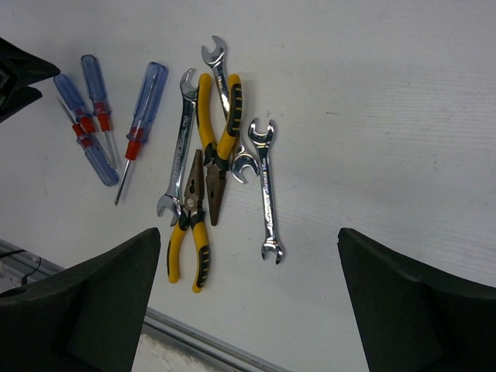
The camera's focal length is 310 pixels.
Pushing it away from the image centre, which direction does the long wrench near (x=169, y=201) go: right or left?
=> left
To spot the blue-handled screwdriver near (x=157, y=73) near the end of an edge-to-edge sweep of the photo, should the sweep begin at the left or right edge?
=> right
